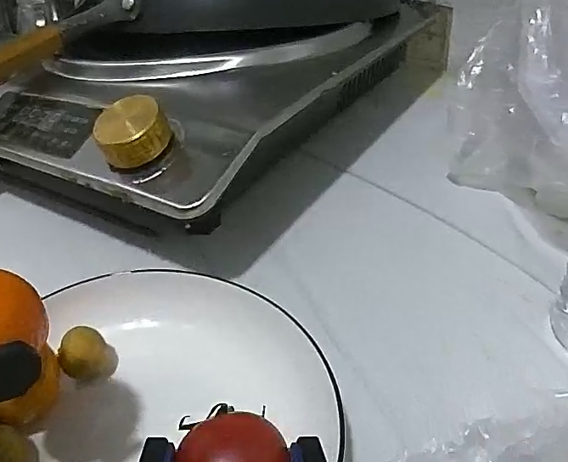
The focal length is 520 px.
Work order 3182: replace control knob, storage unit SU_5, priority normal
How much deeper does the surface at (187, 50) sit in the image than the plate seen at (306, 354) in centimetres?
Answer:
It's 13.3 cm deeper.
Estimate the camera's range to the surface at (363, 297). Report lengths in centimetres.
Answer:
28.5 cm, roughly.
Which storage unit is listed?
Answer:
SU_5
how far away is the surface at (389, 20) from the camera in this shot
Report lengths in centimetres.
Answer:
About 44.2 cm.
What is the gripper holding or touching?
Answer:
The dark gripper tips are on either side of a round red item that looks like a tomato.
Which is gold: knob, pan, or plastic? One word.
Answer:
Knob
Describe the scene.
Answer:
A white plate with a dark rim sits on a white surface, with orange and yellowish-green round fruits at its left and a red tomato-like item at the bottom. Behind it is a silver cooktop with a gold knob and a dark pan on top. Clear plastic lies on the right.
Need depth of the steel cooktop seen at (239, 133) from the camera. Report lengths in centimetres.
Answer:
Somewhere near 27.6 cm.
